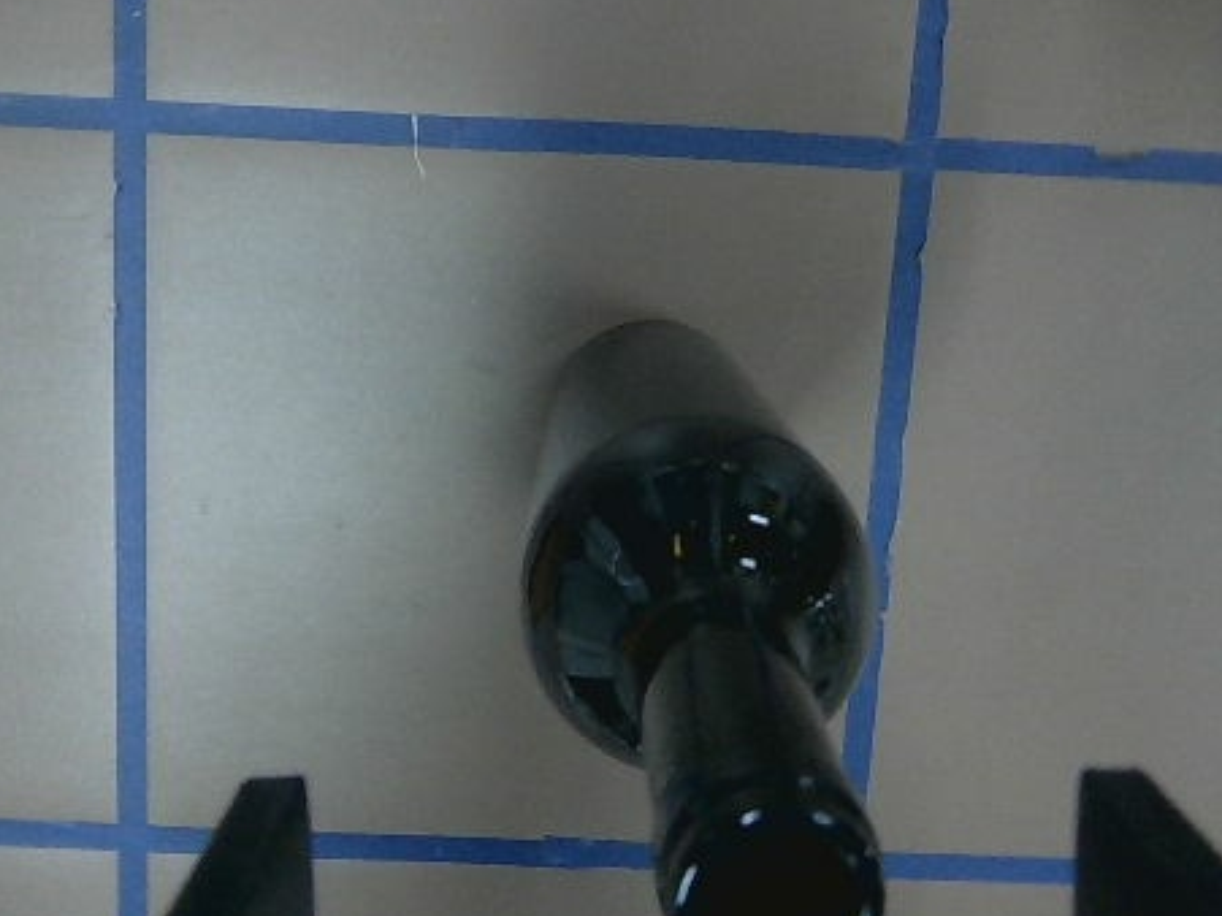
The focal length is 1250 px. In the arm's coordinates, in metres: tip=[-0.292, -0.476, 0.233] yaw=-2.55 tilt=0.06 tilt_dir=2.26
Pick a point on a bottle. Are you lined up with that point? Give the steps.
Bottle: at (697, 556)
Going straight down, the gripper lands at: (679, 771)
Gap right in the image ≈ 0.008 m
Gap up in the image ≈ 0.009 m
Image right, in the arm's axes = (cos(yaw), sin(yaw)) = (cos(-2.55), sin(-2.55)) = (-0.830, -0.558)
Image up, in the arm's axes = (-sin(yaw), cos(yaw)) = (0.558, -0.830)
Move = gap right * image right + gap up * image up = 0.008 * (-0.830, -0.558) + 0.009 * (0.558, -0.830) = (-0.002, -0.012) m
Target = tip + move = (-0.292, -0.476) + (-0.002, -0.012) = (-0.294, -0.488) m
Length of the move = sqrt((-0.002)^2 + (-0.012)^2) = 0.012 m
Lined up (within 0.02 m)? 0.012 < 0.02, so yes
